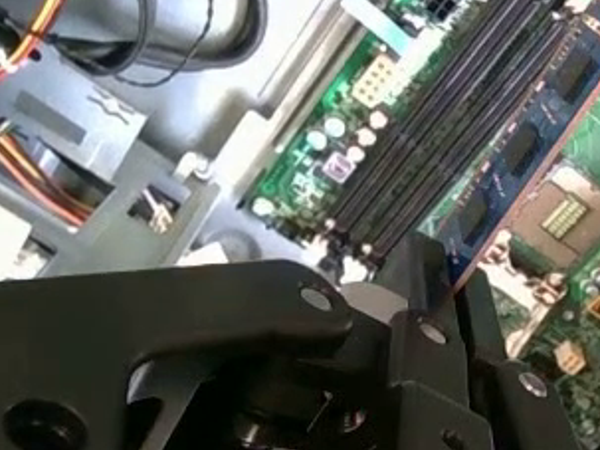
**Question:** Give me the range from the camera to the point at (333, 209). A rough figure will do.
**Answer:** 35 cm

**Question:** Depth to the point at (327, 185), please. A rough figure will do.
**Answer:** 36 cm

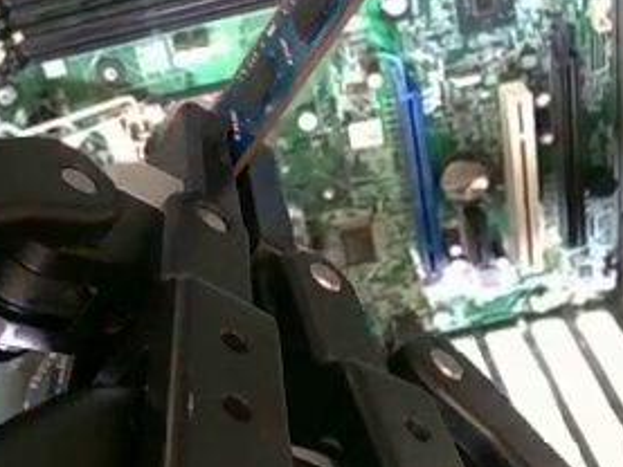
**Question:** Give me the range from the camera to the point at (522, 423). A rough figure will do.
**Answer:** 12 cm

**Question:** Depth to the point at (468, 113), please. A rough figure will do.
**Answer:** 37 cm

